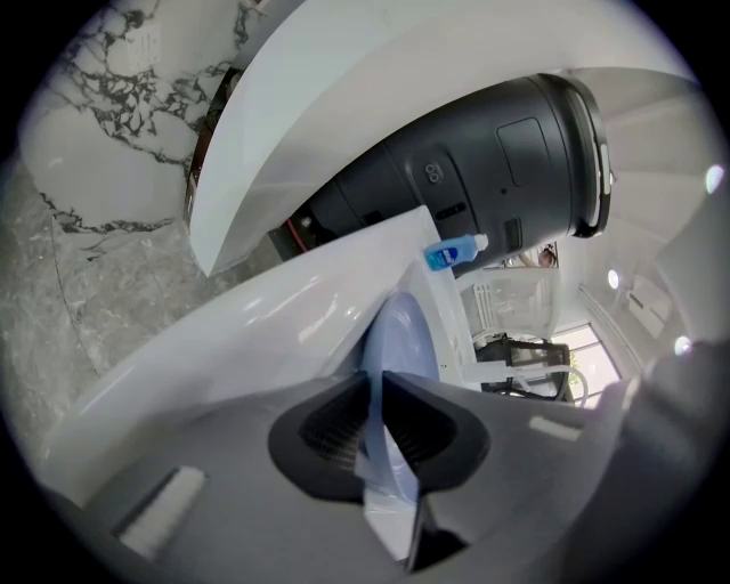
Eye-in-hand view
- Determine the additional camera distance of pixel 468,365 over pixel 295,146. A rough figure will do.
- The gap is 19 cm.
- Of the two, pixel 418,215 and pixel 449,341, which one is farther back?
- Pixel 449,341 lies farther out.
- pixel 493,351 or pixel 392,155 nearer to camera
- It looks like pixel 392,155 is nearer.
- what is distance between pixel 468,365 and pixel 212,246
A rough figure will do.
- Estimated: 80 cm.
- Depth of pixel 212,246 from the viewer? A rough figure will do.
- It's 40 cm away.
